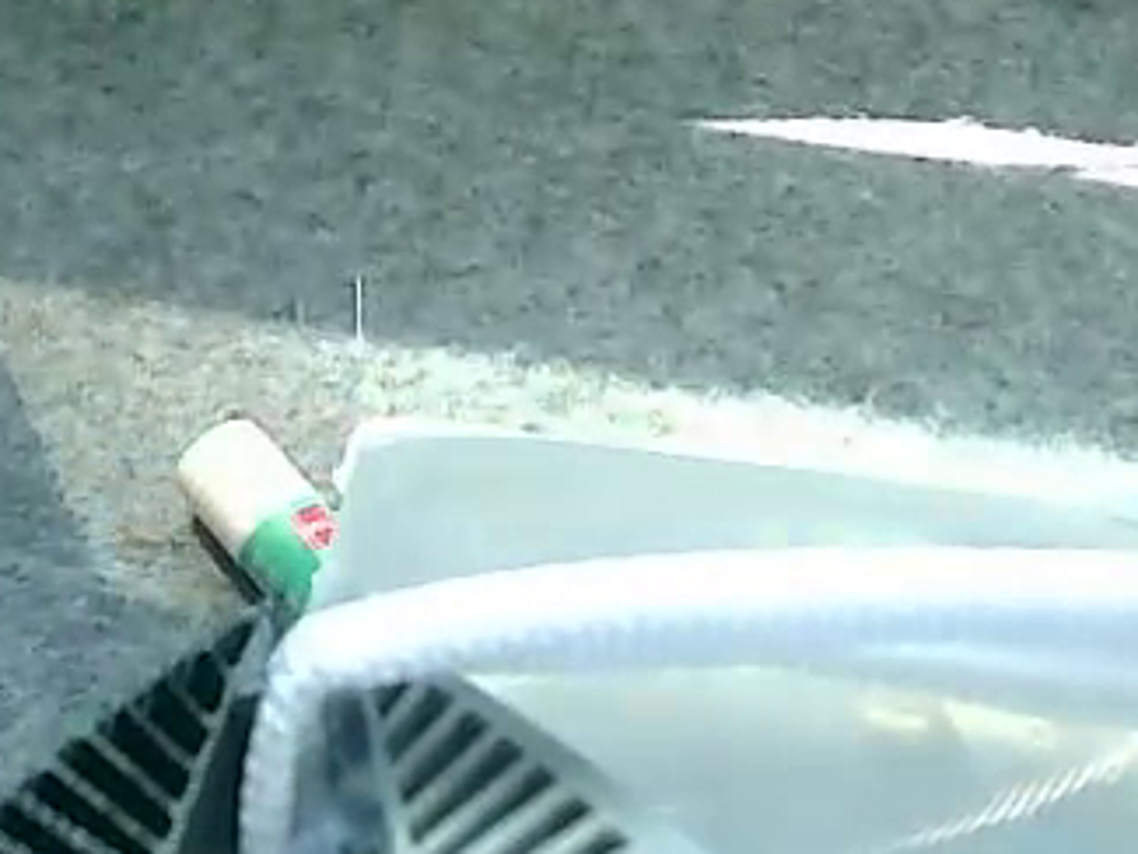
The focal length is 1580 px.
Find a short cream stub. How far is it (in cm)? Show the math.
Position in the image: (243, 502)
Opposite edges: (216, 551), (304, 477)
Span in pixels = √((304 − 216)² + (551 − 477)²) = 115 px
Physical span ≈ 2.2 cm
Distance from the camera = focal length × physical span ÷ span in pixels = 1580 × 2.2 ÷ 115 = 30.2 cm
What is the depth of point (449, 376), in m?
0.323
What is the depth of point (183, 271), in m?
0.338
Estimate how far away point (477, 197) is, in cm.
34.6
